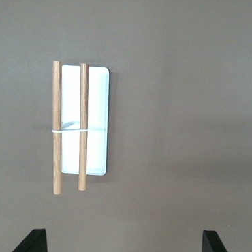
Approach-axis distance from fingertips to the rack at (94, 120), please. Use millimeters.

425

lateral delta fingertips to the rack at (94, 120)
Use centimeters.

left 9

